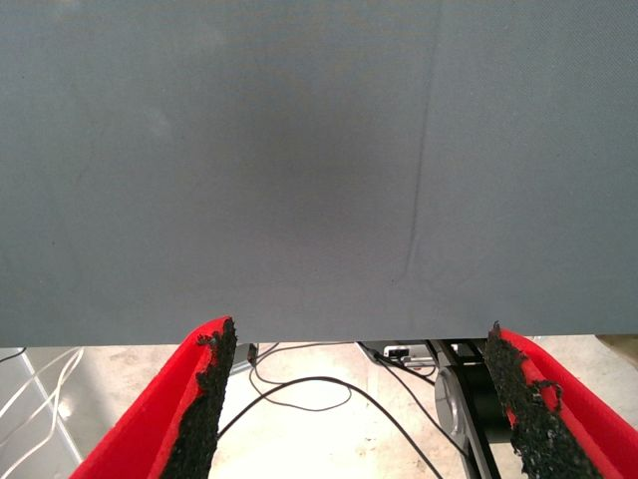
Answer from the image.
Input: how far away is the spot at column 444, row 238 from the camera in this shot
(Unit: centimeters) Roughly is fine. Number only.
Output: 30
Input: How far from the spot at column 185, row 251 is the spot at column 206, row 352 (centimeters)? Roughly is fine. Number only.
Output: 23
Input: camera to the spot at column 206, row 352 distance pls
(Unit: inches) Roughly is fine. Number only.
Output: 3
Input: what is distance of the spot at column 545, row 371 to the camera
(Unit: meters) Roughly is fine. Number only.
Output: 0.08
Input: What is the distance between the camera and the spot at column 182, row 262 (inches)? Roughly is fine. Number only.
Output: 12
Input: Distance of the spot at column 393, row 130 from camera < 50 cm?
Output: yes
